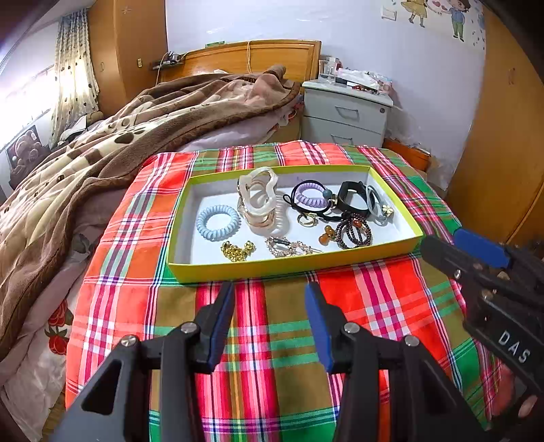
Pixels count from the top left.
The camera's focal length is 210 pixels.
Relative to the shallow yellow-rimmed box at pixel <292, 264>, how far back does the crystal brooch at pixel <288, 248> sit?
3.6 cm

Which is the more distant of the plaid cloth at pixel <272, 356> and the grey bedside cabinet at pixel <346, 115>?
the grey bedside cabinet

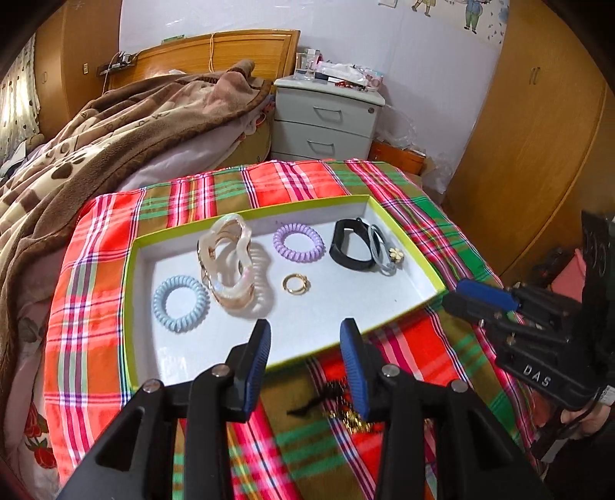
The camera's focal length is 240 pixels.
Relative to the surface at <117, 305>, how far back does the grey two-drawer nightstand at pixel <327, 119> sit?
57.8 cm

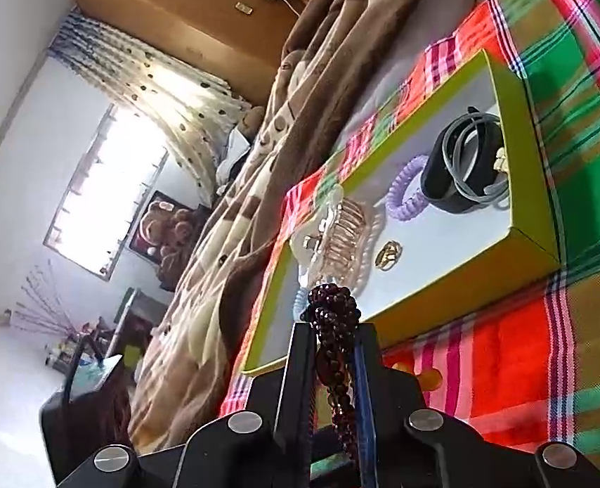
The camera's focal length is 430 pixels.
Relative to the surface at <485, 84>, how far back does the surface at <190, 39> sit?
188.3 cm

